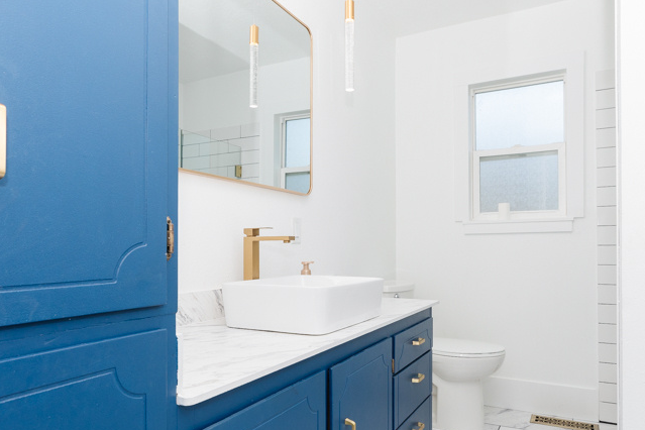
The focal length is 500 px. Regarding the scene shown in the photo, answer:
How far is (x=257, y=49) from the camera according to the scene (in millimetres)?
2023

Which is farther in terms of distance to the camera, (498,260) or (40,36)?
(498,260)

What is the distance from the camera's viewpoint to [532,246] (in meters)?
3.03

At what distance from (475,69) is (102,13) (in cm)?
288

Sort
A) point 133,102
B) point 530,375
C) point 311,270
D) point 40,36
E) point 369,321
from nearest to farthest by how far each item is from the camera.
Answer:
point 40,36, point 133,102, point 369,321, point 311,270, point 530,375

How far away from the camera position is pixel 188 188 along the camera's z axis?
5.48 ft

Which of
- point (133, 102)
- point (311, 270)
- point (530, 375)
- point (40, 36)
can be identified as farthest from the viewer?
point (530, 375)

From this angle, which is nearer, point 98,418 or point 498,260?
point 98,418

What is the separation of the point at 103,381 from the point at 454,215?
2.77m

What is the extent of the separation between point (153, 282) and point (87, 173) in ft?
0.68

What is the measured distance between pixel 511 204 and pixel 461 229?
1.14ft

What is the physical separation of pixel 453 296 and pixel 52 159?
289cm

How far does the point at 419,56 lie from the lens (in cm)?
343

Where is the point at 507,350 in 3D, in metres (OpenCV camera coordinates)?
(1.15, 0.85, 3.08)

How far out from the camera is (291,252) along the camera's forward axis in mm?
2237

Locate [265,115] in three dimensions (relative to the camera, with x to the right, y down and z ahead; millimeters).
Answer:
(-233, -408, 2070)

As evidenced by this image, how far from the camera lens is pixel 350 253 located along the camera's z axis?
9.10 ft

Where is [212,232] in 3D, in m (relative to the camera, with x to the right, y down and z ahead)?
(-0.39, 0.06, 1.78)

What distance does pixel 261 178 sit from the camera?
2031mm

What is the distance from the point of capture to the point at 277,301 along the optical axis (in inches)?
57.7

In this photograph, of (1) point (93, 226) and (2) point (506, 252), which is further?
(2) point (506, 252)

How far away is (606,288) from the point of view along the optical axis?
280cm

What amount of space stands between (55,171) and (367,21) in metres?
2.68
